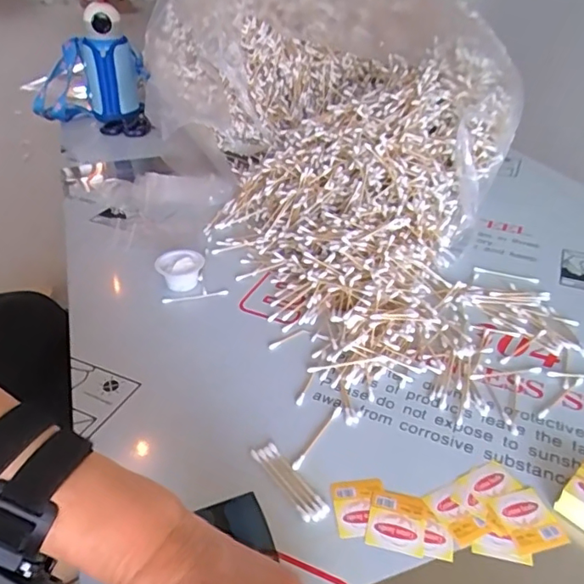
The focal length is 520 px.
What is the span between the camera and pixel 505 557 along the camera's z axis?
0.354m

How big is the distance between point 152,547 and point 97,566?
2.7 centimetres

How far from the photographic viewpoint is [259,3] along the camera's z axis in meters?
0.830

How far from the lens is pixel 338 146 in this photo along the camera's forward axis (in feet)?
2.098

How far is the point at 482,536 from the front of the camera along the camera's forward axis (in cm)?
36.4

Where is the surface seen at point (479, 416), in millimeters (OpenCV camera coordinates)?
(161, 107, 451)

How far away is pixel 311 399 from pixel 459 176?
346mm

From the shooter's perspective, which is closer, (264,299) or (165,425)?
(165,425)

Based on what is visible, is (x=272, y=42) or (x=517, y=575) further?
(x=272, y=42)

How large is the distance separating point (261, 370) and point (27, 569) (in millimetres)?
263

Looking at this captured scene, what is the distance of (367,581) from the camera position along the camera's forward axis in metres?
0.341

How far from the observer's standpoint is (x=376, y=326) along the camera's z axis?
1.697ft

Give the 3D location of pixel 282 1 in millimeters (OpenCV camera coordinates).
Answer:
(-15, -454, 819)

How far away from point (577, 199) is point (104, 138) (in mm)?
853

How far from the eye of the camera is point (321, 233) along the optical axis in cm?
60.2

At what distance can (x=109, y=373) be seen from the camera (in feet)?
1.600

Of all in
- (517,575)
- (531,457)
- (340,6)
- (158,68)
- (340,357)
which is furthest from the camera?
(158,68)

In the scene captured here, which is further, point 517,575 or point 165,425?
point 165,425

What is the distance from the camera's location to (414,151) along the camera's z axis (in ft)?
2.077

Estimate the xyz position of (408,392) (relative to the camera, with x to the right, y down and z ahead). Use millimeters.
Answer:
(106, 91, 476)

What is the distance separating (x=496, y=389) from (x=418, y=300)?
0.124m

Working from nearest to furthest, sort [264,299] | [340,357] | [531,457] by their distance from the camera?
1. [531,457]
2. [340,357]
3. [264,299]

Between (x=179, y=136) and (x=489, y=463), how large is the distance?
68.9cm
